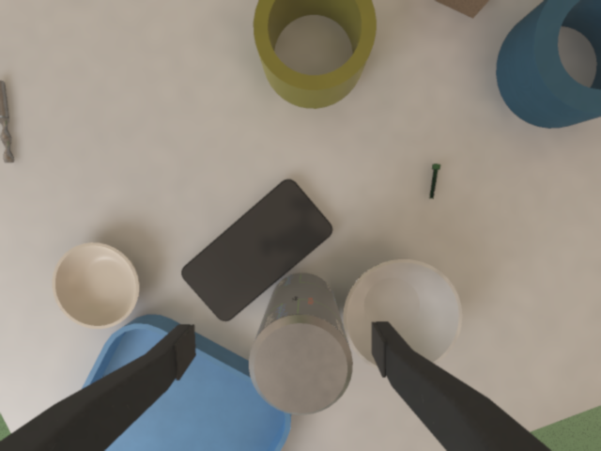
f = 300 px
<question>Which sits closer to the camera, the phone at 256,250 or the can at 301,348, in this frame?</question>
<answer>the can</answer>
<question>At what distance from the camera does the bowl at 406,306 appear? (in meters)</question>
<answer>about 0.301 meters</answer>
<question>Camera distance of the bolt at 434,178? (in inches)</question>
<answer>about 11.4 inches</answer>
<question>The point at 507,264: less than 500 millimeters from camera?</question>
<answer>yes</answer>
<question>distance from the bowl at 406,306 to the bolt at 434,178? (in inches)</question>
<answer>about 5.1 inches</answer>
